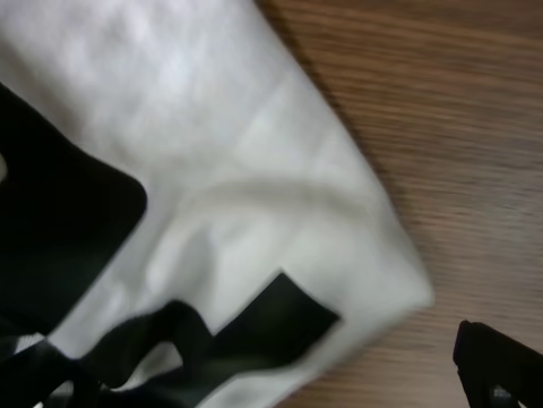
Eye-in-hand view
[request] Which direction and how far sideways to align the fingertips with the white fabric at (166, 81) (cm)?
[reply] Left: 3.4 centimeters.
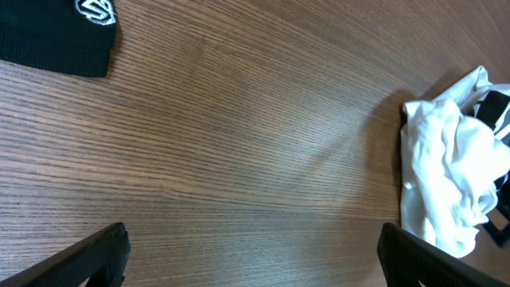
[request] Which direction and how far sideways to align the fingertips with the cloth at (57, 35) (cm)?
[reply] Left: 8.6 centimeters.
